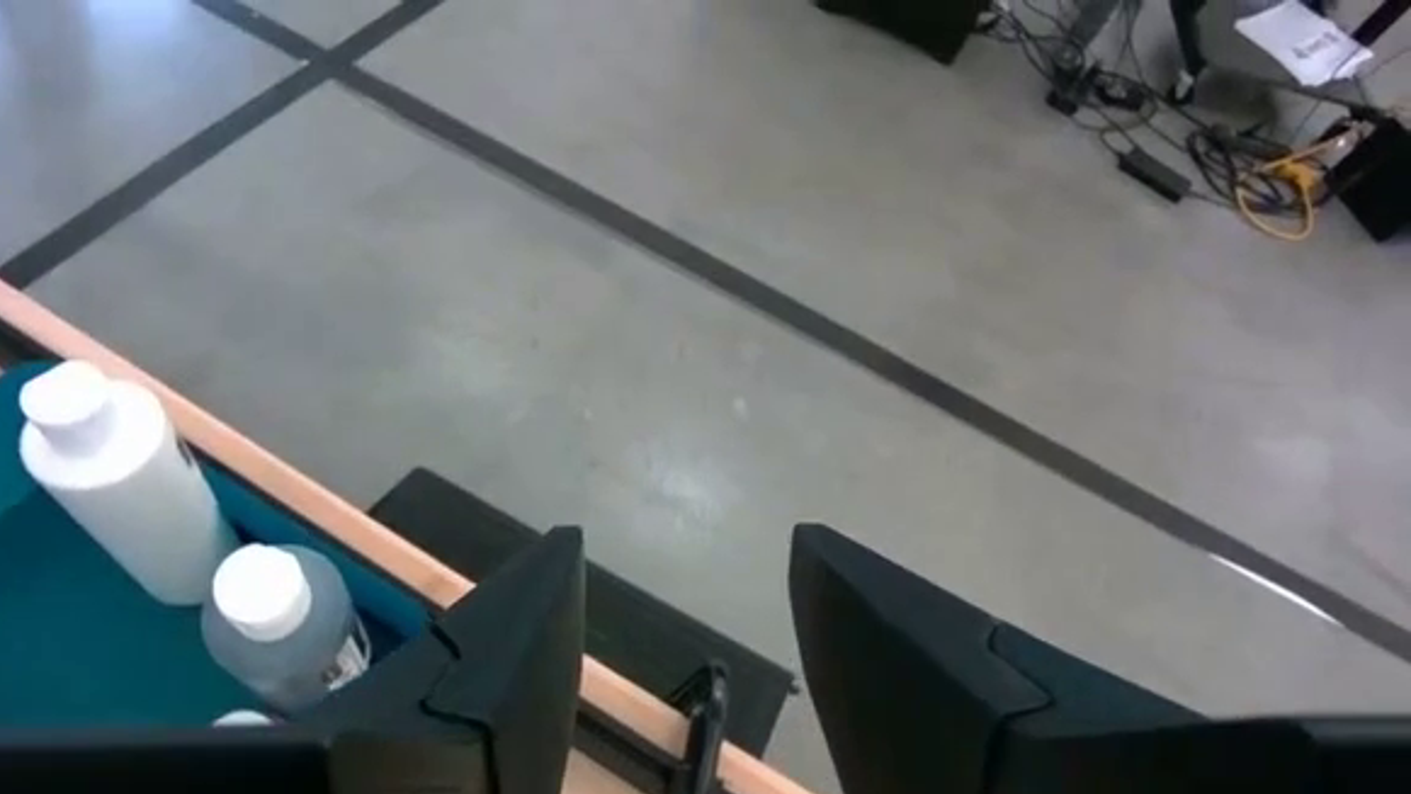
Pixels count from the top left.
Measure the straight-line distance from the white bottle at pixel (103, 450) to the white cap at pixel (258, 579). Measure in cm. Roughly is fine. 9 cm
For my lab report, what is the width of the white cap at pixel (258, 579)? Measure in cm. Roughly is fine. 3 cm
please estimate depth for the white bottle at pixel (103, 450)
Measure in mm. 291 mm
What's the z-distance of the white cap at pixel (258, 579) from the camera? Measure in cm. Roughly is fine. 26 cm
